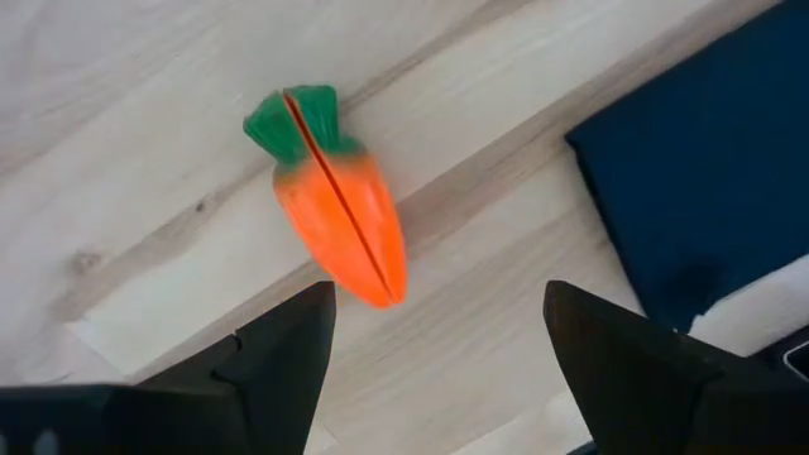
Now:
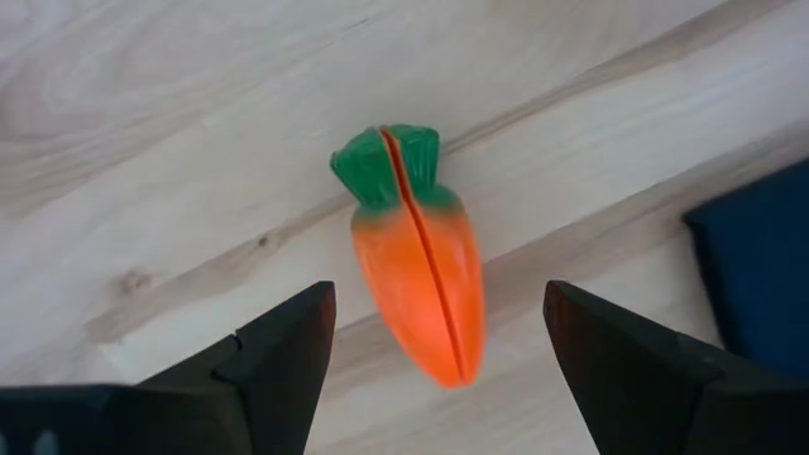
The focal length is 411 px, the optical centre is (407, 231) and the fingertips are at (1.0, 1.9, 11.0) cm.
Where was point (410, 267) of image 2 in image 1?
[329, 213]
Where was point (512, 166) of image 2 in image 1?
[410, 110]
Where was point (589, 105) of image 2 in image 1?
[470, 48]
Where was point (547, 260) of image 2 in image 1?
[455, 191]
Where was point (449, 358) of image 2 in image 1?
[375, 283]
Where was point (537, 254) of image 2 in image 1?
[445, 187]
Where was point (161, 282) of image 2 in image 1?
[111, 258]
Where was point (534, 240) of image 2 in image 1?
[440, 175]
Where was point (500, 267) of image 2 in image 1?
[414, 203]
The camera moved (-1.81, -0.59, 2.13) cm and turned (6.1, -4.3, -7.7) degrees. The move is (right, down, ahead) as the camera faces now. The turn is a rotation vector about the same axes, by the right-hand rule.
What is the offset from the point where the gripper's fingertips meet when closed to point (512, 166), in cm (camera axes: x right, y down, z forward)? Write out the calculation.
Same point in image 1: (410, 110)
Lens distortion: small
Corrected for the turn = (410, 110) rotated by (-6.1, 4.3, 7.7) degrees = (453, 159)
Parallax in x = 453 - 512 = -59 px
Pixels from centre = 453 - 407 = 46 px
Depth = (focal length × move right - pixels from centre × move ahead) / parallax = (411 × (-1.81) - 46 × 2.13) / (-59) = (-743.91 - 97.98) / (-59) = -841.89 / (-59) = 14.3 cm
Right of the camera = (x - centre x) × depth / focal length = (512 - 407) × 14.3 / 411 = 3.7 cm
Down from the camera = (y - centre y) × depth / focal length = (166 - 231) × 14.3 / 411 = -2.3 cm
Offset = (right, down, depth) - fingertips = (3.7, -2.3, 14.3) - (1.0, 1.9, 11.0) = (2.7, -4.2, 3.3) cm
Between the fingers? no
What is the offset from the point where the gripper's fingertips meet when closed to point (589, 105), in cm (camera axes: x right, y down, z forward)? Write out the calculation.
Same point in image 1: (470, 48)
Lens distortion: small
Corrected for the turn = (470, 48) rotated by (-6.1, 4.3, 7.7) degrees = (519, 107)
Parallax in x = 519 - 589 = -70 px
Pixels from centre = 519 - 407 = 112 px
Depth = (focal length × move right - pixels from centre × move ahead) / parallax = (411 × (-1.81) - 112 × 2.13) / (-70) = (-743.91 - 238.56) / (-70) = -982.47 / (-70) = 14.0 cm
Right of the camera = (x - centre x) × depth / focal length = (589 - 407) × 14.0 / 411 = 6.2 cm
Down from the camera = (y - centre y) × depth / focal length = (105 - 231) × 14.0 / 411 = -4.3 cm
Offset = (right, down, depth) - fingertips = (6.2, -4.3, 14.0) - (1.0, 1.9, 11.0) = (5.2, -6.2, 3.0) cm
Between the fingers? no
